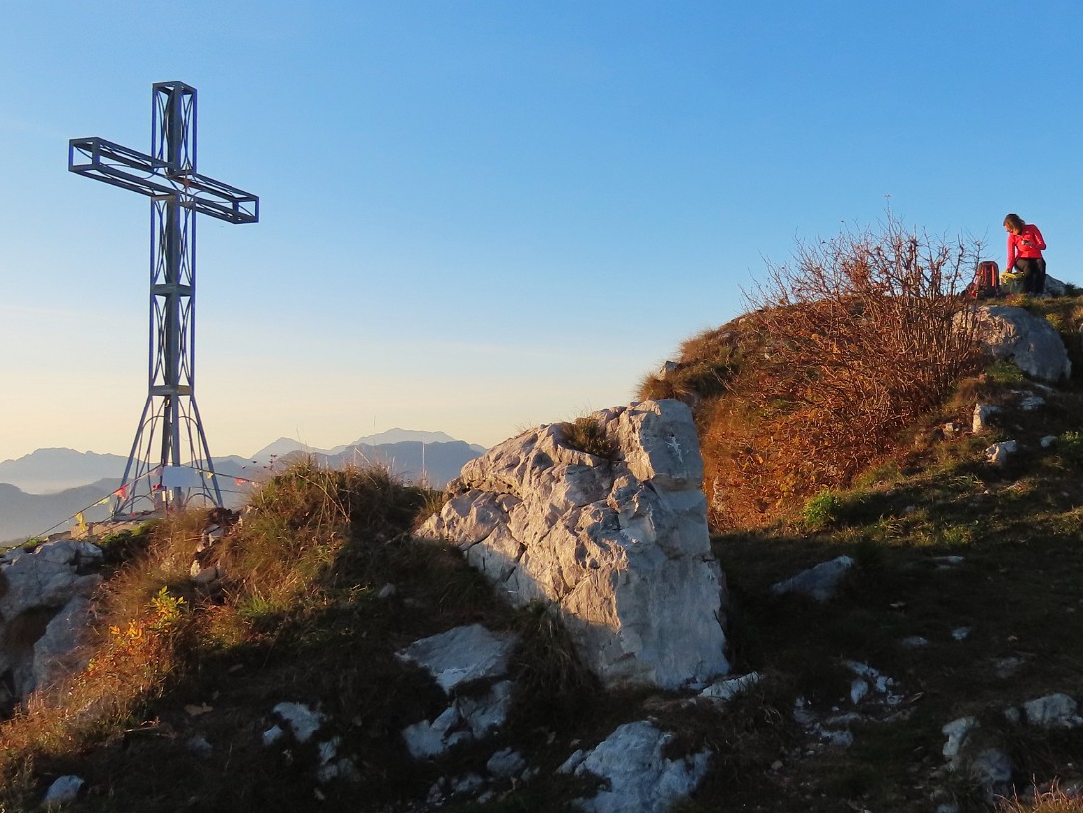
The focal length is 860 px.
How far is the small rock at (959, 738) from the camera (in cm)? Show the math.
Edges: (971, 716), (946, 760)
Real size ≈ 35.7 cm
Size in pixels = √((971 - 946)² + (760 - 716)²) = 51 px
Distance = focal length × real size / size in pixels = 860 × 35.7 / 51 = 602.0 cm
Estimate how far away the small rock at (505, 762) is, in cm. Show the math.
Edges: (486, 764), (525, 764)
Real size ≈ 29.5 cm
Size in pixels = 525 - 486 = 39 px
Distance = focal length × real size / size in pixels = 860 × 29.5 / 39 = 650.5 cm
